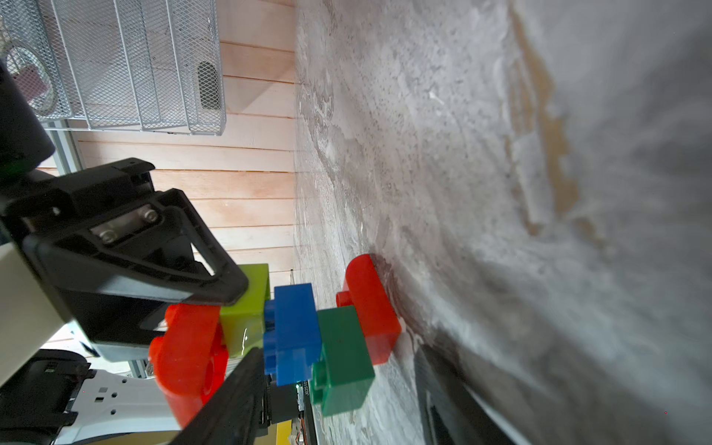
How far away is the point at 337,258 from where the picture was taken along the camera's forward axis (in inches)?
8.95

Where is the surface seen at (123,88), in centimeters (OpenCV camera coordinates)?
(-34.1, -19.1, 38.8)

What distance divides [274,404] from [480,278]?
1.563ft

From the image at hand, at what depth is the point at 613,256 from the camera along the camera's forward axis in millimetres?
42

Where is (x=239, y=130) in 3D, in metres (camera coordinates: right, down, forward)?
(-0.220, -0.178, 0.535)

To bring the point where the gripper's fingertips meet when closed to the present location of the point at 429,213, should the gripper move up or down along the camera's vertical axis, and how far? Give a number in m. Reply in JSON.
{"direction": "up", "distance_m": 0.053}

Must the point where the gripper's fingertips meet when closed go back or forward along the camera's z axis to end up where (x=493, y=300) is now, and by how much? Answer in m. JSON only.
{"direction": "back", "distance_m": 0.029}

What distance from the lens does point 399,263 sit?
0.116 meters

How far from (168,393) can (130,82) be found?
18.91 inches

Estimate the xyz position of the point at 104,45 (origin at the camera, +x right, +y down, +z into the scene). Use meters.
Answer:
(-0.357, -0.243, 0.372)

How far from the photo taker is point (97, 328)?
0.127m

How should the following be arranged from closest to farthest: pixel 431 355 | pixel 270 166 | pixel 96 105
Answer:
pixel 431 355 → pixel 96 105 → pixel 270 166

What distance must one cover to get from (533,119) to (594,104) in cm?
1.1

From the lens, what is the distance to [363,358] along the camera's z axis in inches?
4.03

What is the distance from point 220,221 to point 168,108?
269 mm

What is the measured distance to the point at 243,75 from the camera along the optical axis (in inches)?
19.47

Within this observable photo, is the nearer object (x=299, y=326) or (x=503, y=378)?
(x=503, y=378)

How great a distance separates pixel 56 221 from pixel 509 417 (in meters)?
0.186

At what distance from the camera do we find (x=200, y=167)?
548mm

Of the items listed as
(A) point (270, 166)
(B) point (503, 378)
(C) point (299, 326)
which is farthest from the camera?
(A) point (270, 166)

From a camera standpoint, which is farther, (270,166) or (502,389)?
(270,166)

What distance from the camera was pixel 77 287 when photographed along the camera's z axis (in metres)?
0.110

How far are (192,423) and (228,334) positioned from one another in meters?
0.051

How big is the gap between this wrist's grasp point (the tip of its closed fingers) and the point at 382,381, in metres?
0.061

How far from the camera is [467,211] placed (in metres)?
0.074

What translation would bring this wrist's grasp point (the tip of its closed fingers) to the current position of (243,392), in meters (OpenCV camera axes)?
(-0.032, 0.000, -0.017)

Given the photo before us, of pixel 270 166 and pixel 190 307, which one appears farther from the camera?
pixel 270 166
